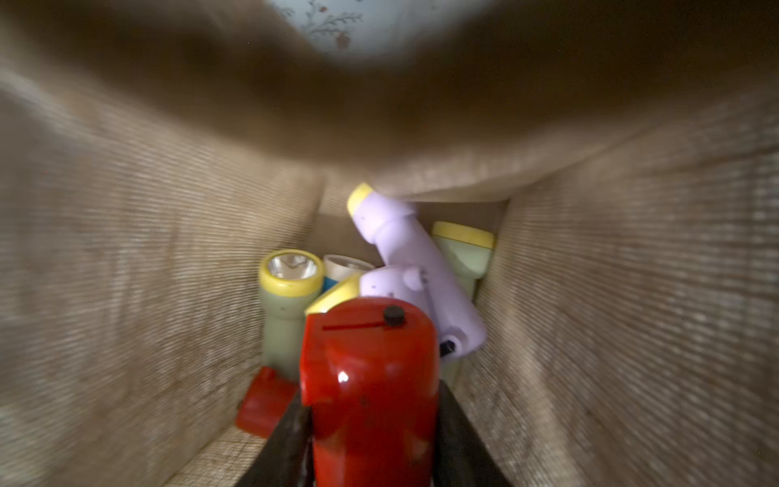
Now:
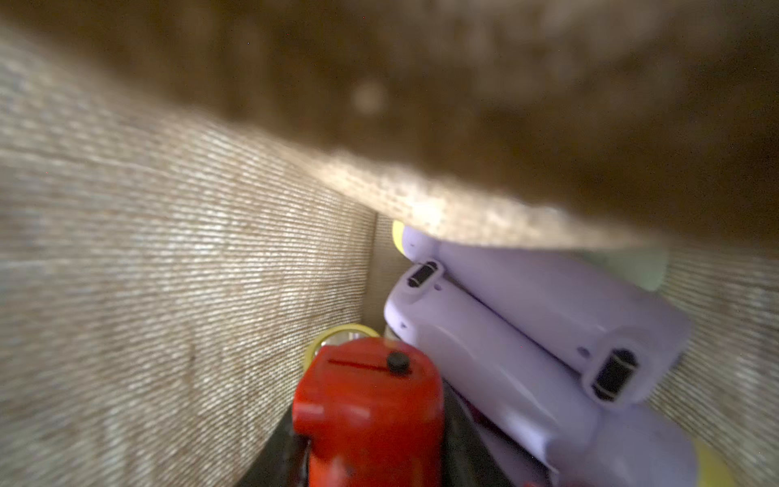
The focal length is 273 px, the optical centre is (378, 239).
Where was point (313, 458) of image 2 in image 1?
on the gripper
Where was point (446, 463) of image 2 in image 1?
on the gripper
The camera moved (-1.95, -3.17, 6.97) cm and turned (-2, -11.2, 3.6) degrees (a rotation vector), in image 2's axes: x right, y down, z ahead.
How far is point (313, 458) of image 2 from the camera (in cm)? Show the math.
In image 1: it moves with the camera, so can't triangulate
Depth by eye ≈ 6.3 cm
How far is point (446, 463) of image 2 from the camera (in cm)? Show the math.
In image 1: it moves with the camera, so can't triangulate
Depth by eye ≈ 6.0 cm
